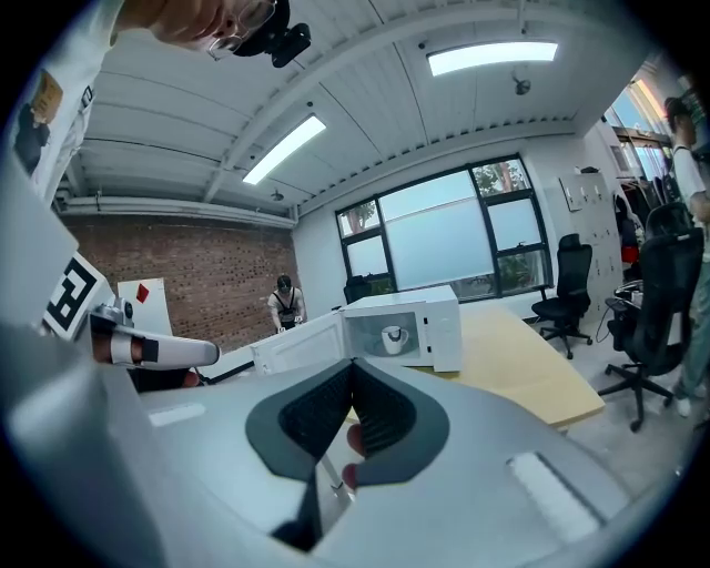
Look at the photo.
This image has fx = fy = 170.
What distance is the cup at pixel (393, 337) from the camera at, in m?

Approximately 0.60 m.

Report the depth value at pixel (271, 159). I need it in m.

About 1.44 m from the camera.

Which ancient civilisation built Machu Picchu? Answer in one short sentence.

The Inca built Machu Picchu.

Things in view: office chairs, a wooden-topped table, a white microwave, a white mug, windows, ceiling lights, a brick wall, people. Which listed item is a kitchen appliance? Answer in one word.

Microwave

Give me the depth of pixel (233, 154). I need it in m.

Approximately 1.31 m.

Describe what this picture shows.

A wide fisheye view past a gripper's dark jaws shows a room with people, black office chairs, large windows and an open white microwave with a mug in it on a table.

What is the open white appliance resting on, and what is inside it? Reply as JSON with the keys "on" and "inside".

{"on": "table", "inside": "white mug"}

